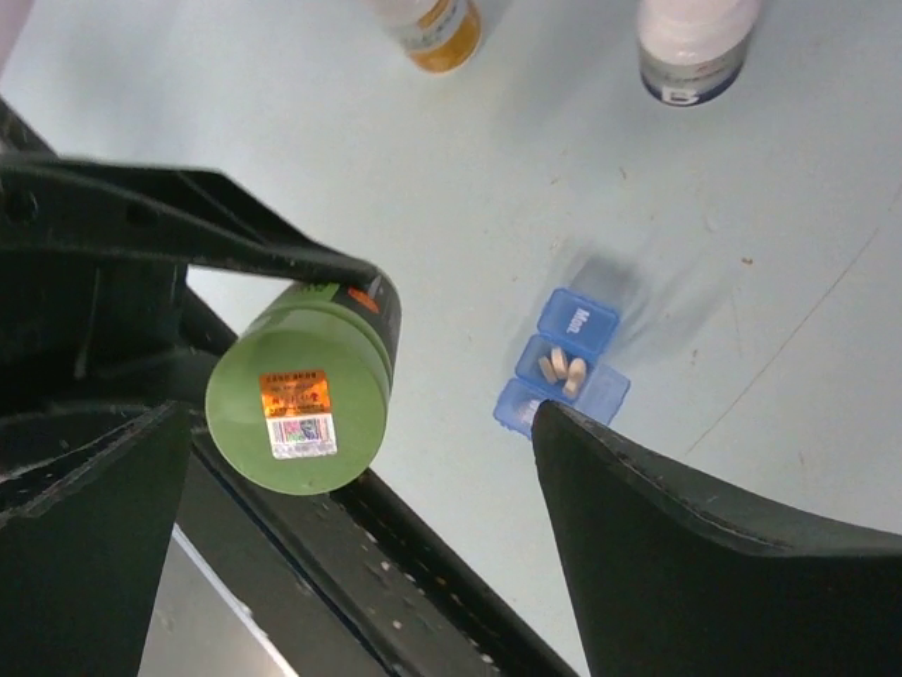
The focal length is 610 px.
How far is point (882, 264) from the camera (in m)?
0.293
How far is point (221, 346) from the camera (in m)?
0.473
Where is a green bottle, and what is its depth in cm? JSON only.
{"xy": [298, 395], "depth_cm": 15.9}
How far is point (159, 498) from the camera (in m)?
0.129
